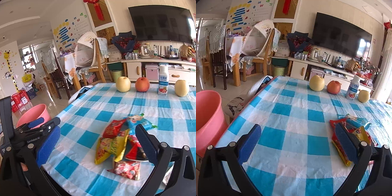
> depth of the wrappers at 358,130
188 mm
> How much farther than the cloth at 293,111 is pixel 304,35 from the camera?
1091 mm
> Work out how far pixel 248,93 is from the camera's viewpoint.
344 mm
> depth of pixel 321,33
1314 mm
